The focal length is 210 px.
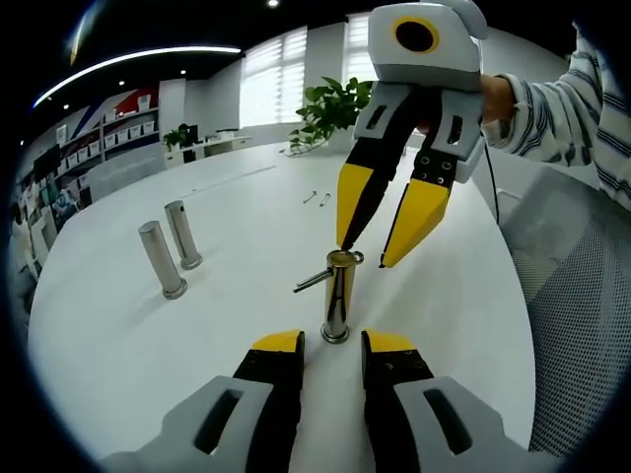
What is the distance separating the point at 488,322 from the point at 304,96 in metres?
3.305

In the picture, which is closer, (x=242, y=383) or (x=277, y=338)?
(x=242, y=383)

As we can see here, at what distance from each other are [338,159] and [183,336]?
70.5 centimetres

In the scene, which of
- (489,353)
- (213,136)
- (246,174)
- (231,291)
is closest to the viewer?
(489,353)

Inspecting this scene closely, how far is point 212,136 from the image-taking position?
9.764 ft

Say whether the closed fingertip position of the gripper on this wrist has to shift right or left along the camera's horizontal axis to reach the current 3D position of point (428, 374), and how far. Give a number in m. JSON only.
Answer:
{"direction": "right", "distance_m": 0.035}

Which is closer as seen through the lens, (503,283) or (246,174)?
(503,283)

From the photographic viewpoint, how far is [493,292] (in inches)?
6.03

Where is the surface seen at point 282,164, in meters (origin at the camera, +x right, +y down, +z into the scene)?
(-0.140, -0.234, 0.596)

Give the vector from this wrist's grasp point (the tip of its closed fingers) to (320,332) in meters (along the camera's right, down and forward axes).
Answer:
(-0.008, 0.001, 0.012)

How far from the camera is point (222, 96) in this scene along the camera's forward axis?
3.402 m

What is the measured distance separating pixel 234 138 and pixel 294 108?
1059 millimetres

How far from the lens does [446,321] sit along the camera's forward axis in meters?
0.131

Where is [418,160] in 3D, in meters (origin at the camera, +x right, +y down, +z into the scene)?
(0.047, -0.043, 0.097)

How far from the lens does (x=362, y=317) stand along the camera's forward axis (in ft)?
0.455

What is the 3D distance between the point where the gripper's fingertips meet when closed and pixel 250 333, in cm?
5.5

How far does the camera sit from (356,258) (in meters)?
0.097

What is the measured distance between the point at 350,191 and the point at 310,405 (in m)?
0.118

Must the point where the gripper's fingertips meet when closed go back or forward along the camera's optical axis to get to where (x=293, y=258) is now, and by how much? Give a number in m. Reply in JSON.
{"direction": "forward", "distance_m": 0.079}

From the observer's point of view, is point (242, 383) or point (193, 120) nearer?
point (242, 383)

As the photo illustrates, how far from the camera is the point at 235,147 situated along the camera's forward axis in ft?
8.963

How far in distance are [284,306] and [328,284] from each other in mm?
60

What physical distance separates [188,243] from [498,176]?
2.505 metres

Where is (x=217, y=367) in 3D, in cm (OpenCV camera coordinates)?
(-6.7, 7.6, 9.6)

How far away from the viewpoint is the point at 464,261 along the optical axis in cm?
19.7

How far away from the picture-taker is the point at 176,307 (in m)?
0.129

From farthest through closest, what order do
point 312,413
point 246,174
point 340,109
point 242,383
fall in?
point 340,109 > point 246,174 > point 312,413 > point 242,383
